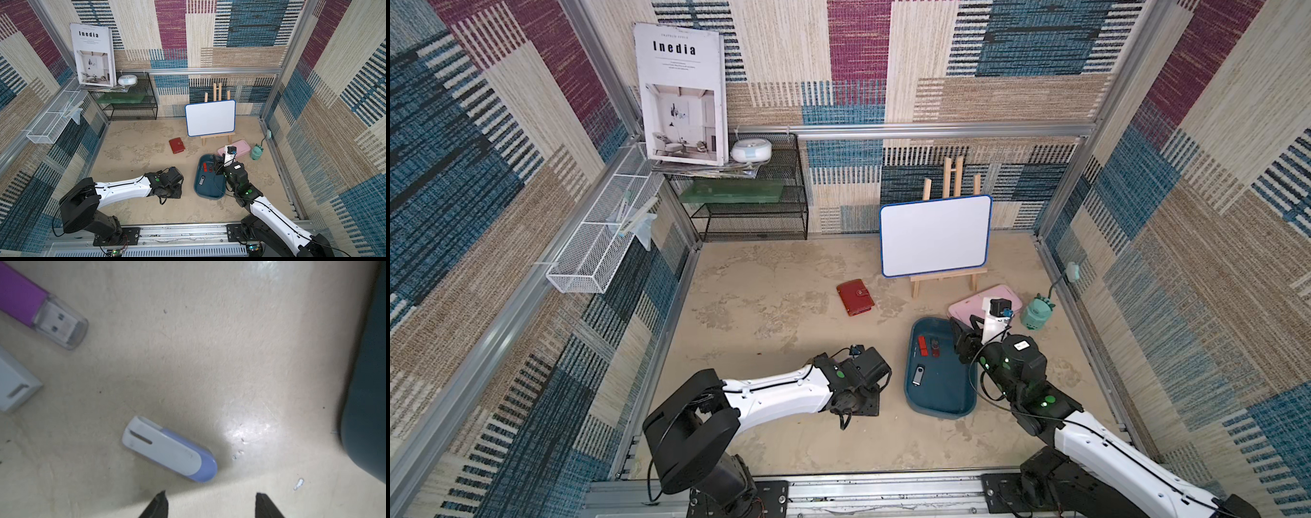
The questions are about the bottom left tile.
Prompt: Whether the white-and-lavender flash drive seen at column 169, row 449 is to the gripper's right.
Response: No

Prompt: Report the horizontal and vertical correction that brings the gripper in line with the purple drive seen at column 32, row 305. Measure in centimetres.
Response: 8.0 left, 9.2 up

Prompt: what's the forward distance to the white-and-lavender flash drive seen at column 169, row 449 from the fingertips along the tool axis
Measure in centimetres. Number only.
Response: 1.5

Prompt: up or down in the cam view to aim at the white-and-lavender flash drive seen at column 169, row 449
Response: up

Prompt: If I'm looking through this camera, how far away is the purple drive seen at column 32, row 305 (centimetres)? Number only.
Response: 7.3

